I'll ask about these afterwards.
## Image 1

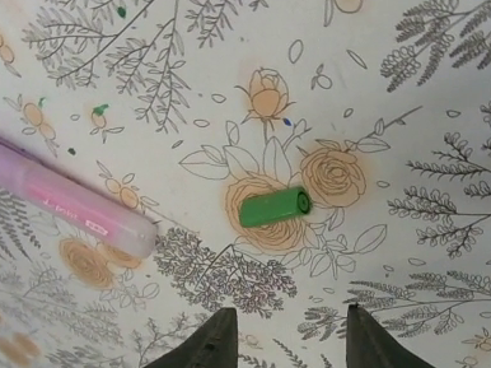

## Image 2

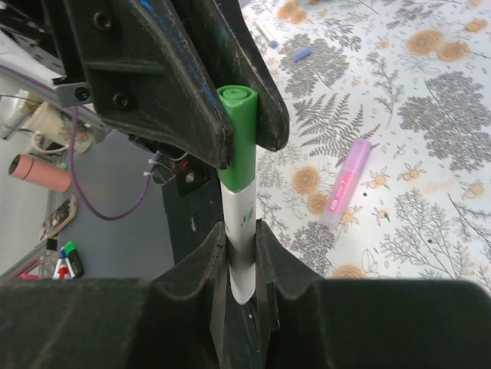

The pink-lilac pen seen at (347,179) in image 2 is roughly 1 inch across.
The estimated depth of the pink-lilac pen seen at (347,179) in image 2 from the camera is 15 inches.
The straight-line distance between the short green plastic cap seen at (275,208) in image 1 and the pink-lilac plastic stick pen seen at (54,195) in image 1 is 5 inches.
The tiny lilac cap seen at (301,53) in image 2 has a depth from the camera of 20 inches.
